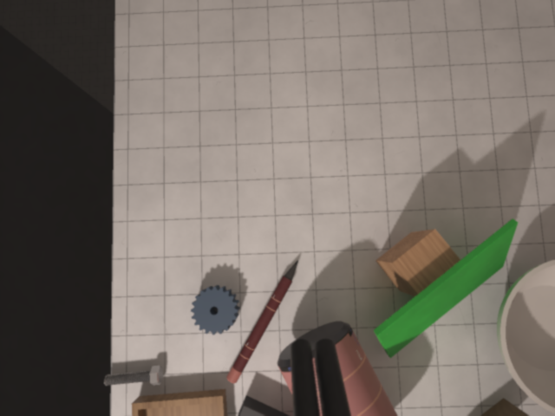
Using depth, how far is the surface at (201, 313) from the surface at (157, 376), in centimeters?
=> 7.3
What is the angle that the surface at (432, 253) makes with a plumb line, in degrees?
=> 90
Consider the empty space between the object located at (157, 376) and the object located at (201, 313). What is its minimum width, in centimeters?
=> 5.5
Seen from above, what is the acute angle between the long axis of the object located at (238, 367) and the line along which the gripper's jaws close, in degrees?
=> 60
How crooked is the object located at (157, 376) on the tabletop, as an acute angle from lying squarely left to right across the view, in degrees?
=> 6
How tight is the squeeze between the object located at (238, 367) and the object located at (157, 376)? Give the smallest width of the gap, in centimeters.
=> 6.4
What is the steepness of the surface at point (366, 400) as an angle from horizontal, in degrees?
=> 30
